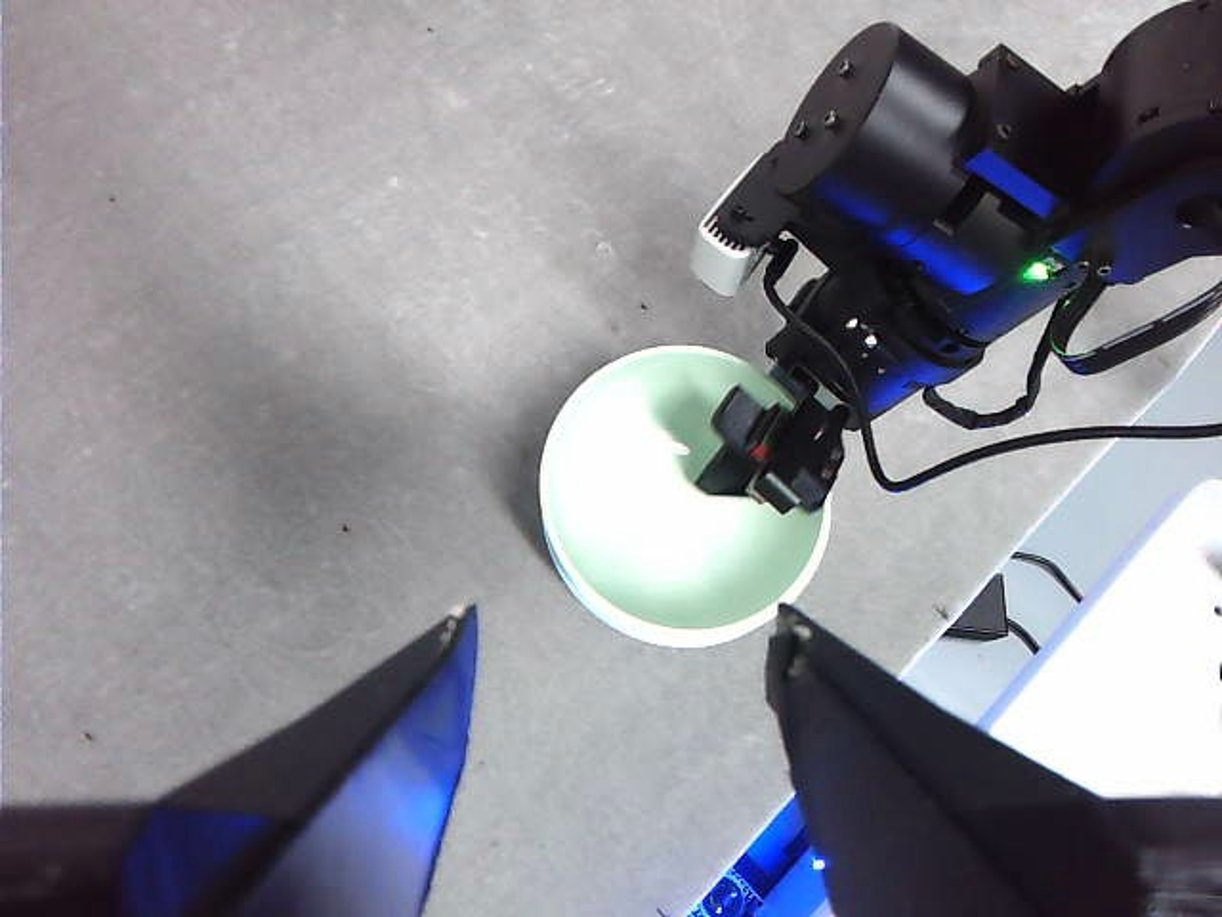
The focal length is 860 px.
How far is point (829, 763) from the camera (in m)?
0.105
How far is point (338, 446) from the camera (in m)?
0.469
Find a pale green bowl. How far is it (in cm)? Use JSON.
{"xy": [676, 564], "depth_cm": 43.8}
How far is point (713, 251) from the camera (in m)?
0.346
